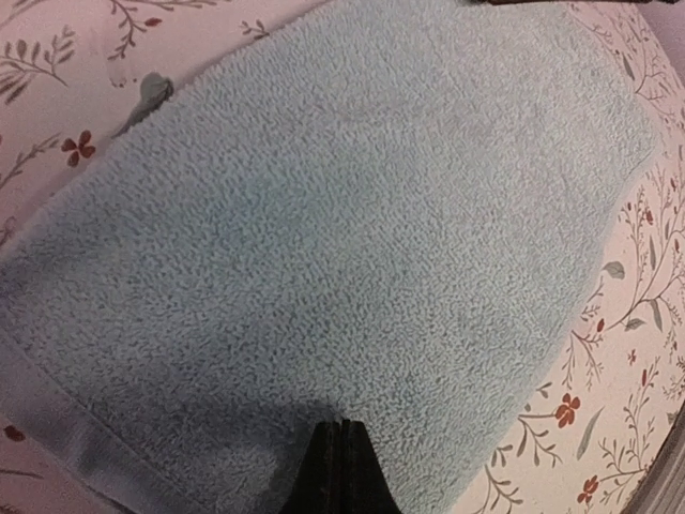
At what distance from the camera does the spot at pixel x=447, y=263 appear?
Roughly 11.4 cm.
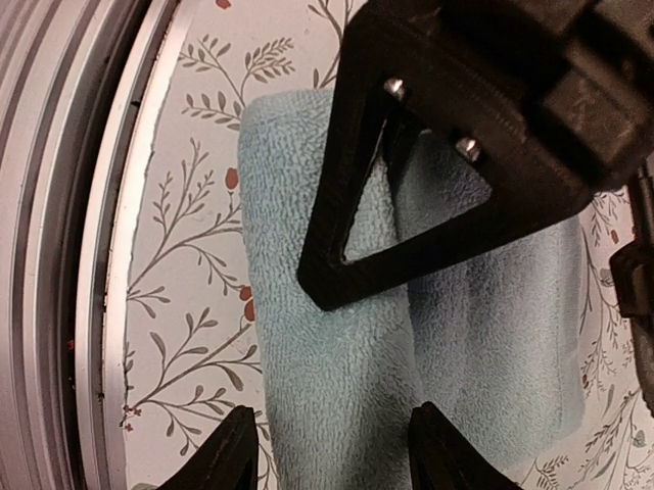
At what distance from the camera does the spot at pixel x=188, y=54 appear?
Roughly 13.0 cm.
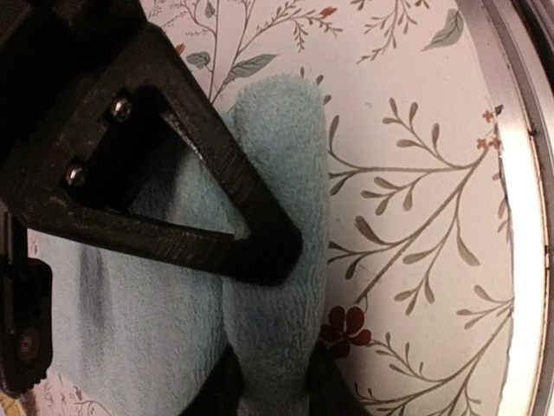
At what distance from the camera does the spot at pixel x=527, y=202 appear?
Roughly 7.0 cm.
